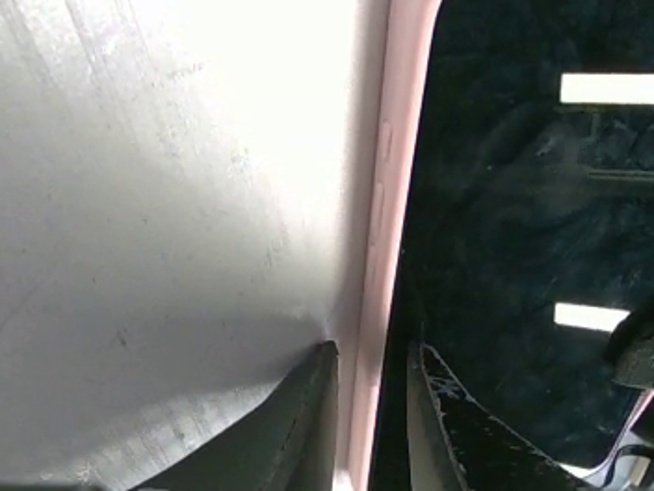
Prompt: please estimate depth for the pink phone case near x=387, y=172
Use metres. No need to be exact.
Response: 0.12

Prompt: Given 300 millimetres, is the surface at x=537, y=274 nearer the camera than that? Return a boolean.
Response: True

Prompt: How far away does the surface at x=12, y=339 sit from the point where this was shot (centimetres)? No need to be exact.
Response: 9

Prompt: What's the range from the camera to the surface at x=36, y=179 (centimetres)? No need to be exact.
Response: 8

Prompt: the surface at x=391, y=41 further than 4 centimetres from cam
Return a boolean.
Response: True

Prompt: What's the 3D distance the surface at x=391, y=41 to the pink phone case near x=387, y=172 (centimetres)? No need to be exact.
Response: 2

